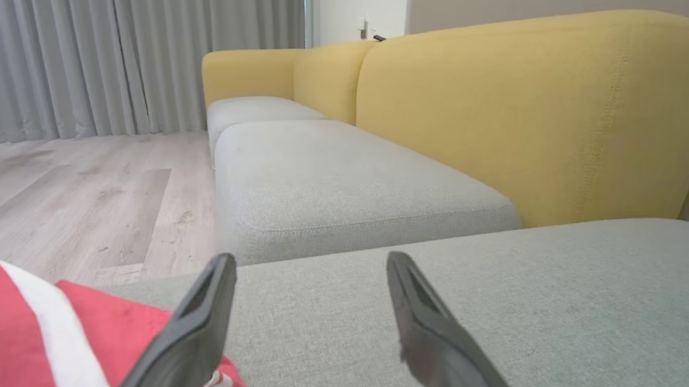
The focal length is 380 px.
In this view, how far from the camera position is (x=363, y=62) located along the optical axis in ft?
5.375

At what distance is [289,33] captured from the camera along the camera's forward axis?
3.498 meters

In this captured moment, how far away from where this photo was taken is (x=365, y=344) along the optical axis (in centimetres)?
28.4

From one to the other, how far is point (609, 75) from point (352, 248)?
0.522 meters

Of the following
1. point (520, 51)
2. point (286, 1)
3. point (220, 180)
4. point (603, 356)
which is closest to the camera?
point (603, 356)

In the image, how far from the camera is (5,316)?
18.2 cm

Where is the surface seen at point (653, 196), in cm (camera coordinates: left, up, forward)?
(-58.8, -0.7, 76.0)

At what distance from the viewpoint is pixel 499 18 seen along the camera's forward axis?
1338 millimetres

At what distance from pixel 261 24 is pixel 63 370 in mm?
3626

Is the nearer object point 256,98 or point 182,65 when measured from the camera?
point 256,98

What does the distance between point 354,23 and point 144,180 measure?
61.47 inches

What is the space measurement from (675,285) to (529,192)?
44.4 centimetres

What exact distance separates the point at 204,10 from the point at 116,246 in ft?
8.643

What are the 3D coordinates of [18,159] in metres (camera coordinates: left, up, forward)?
(2.192, 0.241, 2.358)

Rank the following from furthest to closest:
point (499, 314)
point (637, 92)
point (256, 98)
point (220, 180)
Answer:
1. point (256, 98)
2. point (220, 180)
3. point (637, 92)
4. point (499, 314)

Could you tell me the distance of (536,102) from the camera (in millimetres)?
802

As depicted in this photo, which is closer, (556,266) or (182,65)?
(556,266)

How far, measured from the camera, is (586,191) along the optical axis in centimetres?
73.4

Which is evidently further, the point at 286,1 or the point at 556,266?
the point at 286,1

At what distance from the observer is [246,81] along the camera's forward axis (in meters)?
2.758

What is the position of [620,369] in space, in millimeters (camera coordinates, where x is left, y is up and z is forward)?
(-196, -125, 268)

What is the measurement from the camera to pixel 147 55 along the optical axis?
3.134 metres

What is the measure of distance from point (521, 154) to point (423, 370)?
84.4cm
